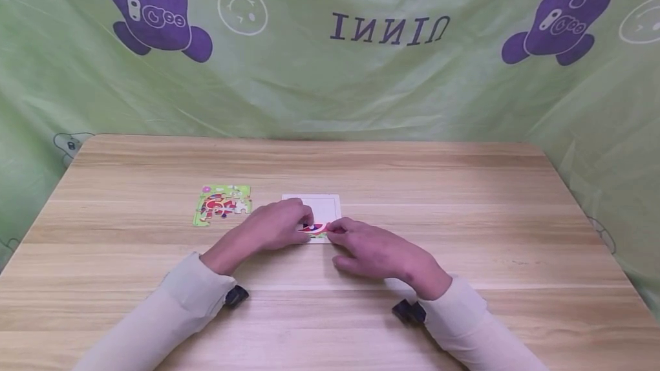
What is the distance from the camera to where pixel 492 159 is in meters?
0.682

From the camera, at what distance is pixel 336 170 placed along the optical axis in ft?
2.058

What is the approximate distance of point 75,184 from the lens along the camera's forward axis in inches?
21.56

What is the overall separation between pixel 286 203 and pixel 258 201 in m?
0.110

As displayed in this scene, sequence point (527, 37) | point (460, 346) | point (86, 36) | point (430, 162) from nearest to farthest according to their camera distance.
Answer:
point (460, 346) → point (86, 36) → point (527, 37) → point (430, 162)

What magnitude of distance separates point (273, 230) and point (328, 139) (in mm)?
321

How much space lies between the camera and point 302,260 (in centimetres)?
49.7

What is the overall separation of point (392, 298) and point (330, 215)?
0.181 m

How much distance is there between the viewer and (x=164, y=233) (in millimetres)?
503

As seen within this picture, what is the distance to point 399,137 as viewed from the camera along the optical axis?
0.684m

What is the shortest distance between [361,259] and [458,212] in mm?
270

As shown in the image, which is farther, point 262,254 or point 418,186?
point 418,186

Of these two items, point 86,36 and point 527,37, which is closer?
point 86,36

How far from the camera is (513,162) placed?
682 mm

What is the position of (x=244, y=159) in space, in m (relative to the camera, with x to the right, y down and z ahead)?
(-0.181, -0.060, 0.623)

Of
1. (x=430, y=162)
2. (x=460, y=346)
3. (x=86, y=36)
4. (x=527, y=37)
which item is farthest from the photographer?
(x=430, y=162)

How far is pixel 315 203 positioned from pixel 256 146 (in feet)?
0.671

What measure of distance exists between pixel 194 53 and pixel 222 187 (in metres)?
0.260

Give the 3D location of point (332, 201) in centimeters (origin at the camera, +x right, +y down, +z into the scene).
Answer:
(0.3, 3.4, 57.2)

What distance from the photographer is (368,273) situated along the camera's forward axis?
0.410 metres

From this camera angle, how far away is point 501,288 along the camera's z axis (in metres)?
0.502

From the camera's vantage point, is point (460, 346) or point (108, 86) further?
point (108, 86)

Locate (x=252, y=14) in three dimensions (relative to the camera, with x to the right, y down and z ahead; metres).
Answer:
(-0.113, -0.276, 0.427)
